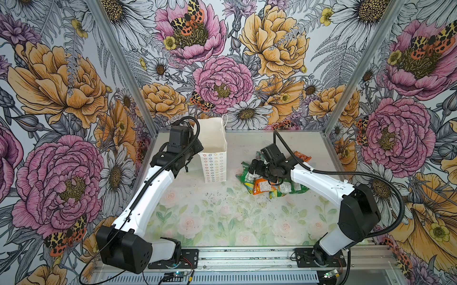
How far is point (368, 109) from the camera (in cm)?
89.9
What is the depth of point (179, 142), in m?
0.57
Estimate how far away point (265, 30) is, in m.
0.82
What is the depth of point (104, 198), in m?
0.79
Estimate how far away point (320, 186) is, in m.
0.53
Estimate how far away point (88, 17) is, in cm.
70.6
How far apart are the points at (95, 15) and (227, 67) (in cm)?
58.3
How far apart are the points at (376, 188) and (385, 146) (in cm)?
20.3
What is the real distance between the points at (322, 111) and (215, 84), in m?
0.70
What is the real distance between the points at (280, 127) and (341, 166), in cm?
44.9
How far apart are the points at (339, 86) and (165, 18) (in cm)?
94.9
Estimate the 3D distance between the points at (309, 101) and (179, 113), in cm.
81.1
